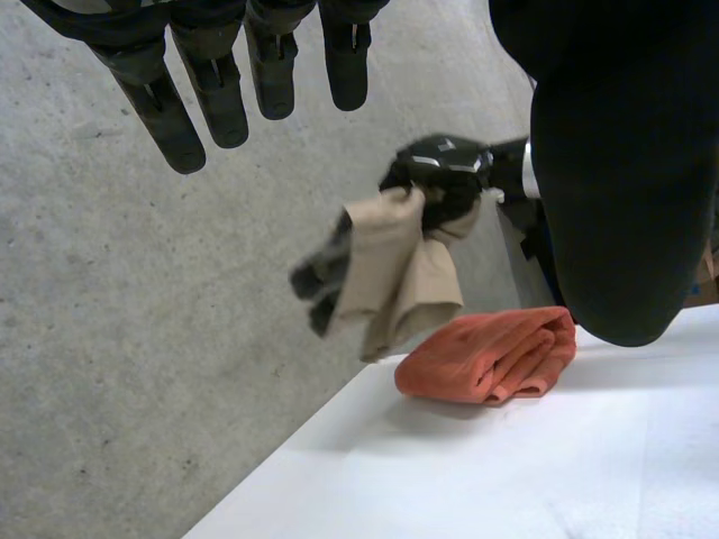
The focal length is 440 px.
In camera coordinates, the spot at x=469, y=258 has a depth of 1421mm.
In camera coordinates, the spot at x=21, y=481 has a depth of 492mm.
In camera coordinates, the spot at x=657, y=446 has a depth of 391mm.
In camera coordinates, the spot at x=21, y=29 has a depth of 600mm.
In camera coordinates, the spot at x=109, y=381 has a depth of 579mm.
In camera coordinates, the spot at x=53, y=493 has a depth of 509mm.
